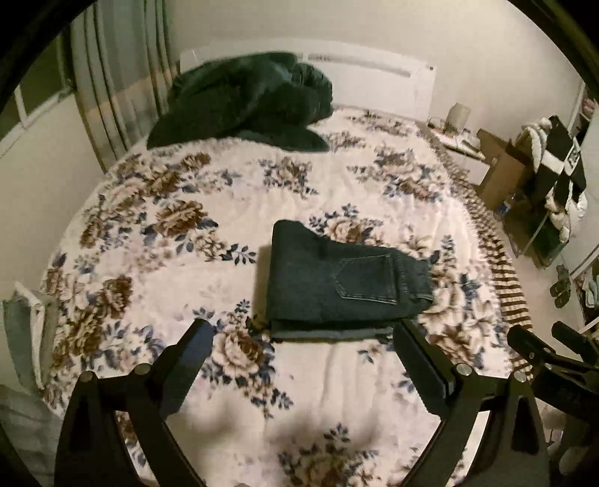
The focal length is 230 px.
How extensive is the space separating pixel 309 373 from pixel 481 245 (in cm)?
64.9

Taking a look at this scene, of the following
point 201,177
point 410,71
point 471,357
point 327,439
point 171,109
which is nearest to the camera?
point 327,439

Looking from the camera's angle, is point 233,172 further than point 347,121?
No

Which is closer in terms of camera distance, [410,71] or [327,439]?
[327,439]

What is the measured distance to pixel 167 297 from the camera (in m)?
0.46

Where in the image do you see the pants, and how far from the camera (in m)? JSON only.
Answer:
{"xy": [337, 285], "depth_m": 0.412}

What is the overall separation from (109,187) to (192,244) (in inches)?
23.00

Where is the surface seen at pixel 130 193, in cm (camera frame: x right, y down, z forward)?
(-62.8, -22.2, 65.2)

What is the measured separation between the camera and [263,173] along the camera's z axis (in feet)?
2.38

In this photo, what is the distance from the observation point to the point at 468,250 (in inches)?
22.12

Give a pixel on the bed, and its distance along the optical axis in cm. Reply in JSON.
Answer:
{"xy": [337, 393], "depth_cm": 36.5}

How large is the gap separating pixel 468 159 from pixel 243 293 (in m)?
1.58

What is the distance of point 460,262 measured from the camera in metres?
0.54

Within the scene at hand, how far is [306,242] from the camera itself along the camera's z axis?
0.46 meters

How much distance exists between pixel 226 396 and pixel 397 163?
0.96 meters

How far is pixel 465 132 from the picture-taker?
128.3 centimetres

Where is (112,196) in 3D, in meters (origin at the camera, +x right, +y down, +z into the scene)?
(-0.725, -0.220, 0.642)

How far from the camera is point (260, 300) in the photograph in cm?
47.1

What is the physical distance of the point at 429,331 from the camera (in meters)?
0.43
